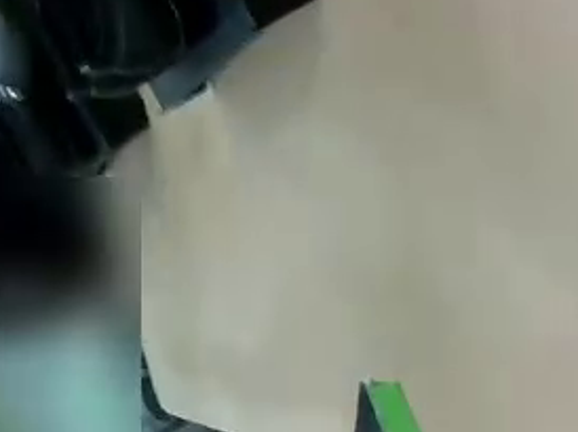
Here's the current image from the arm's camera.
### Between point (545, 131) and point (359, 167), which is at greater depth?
point (359, 167)

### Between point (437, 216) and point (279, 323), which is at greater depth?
point (279, 323)

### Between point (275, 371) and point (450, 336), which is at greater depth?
point (275, 371)

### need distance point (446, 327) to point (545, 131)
16.8 centimeters

